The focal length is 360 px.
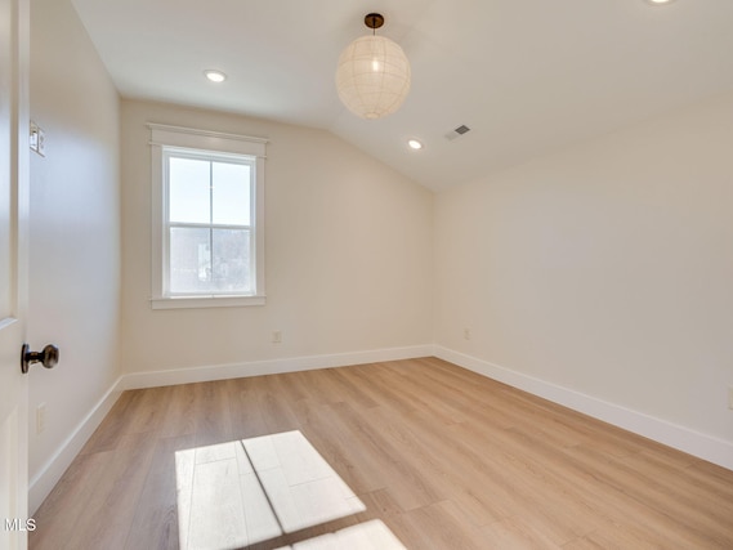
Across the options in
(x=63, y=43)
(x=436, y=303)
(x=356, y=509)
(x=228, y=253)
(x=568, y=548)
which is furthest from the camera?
(x=436, y=303)

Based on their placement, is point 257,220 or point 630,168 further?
point 257,220

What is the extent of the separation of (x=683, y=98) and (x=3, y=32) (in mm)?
2944

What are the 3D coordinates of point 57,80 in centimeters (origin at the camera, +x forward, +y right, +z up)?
(196, -163, 103)

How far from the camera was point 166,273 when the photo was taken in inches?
136

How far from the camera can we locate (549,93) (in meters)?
2.36

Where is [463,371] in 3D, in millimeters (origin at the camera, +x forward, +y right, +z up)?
(3782, 1039, -1033)

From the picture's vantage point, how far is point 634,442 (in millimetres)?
2199

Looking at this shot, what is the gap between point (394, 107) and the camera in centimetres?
208

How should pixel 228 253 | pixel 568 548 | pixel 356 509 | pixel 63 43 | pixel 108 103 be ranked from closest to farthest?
pixel 568 548
pixel 356 509
pixel 63 43
pixel 108 103
pixel 228 253

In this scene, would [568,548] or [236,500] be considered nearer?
[568,548]

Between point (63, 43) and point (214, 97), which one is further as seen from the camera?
point (214, 97)

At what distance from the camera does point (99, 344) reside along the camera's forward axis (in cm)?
266

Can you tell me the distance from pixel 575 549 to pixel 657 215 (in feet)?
6.52

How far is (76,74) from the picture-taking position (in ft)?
7.30

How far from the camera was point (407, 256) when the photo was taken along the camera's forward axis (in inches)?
172

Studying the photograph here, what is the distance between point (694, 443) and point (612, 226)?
1428mm

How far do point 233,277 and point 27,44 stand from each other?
9.55 ft

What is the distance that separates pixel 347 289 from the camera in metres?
4.08

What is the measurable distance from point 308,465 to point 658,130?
2971 mm

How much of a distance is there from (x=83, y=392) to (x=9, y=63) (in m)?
2.22

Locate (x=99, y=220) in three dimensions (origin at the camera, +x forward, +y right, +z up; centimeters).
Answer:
(265, -191, 39)

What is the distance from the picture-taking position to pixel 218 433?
245 centimetres
